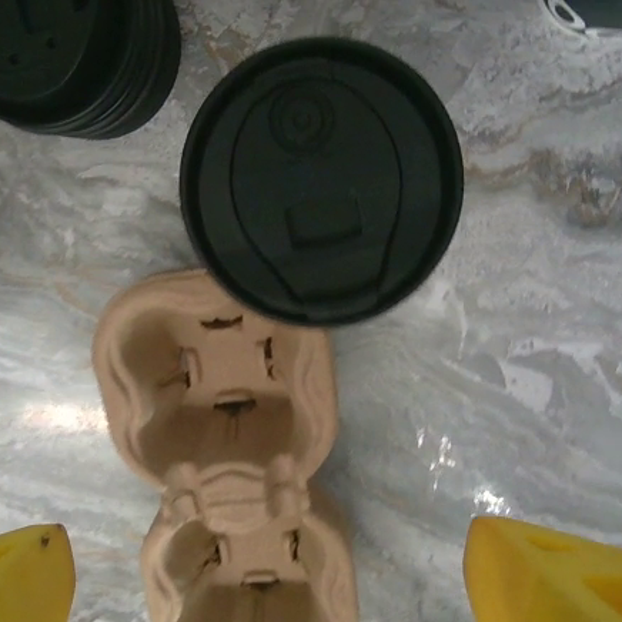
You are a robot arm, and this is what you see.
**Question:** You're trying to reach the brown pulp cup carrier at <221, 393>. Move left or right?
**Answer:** It's left for the brown pulp cup carrier at <221, 393>.

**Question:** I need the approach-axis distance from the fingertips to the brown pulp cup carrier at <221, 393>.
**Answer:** I'd say 17.8 cm.

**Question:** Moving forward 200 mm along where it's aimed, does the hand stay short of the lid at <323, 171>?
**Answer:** No.

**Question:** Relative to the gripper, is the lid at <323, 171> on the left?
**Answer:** No.

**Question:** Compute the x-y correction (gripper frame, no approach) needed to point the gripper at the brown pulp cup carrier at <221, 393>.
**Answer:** The in-plane displacement from the gripper axis to the brown pulp cup carrier at <221, 393> amounts to 2.1 cm left and 7.6 cm down.

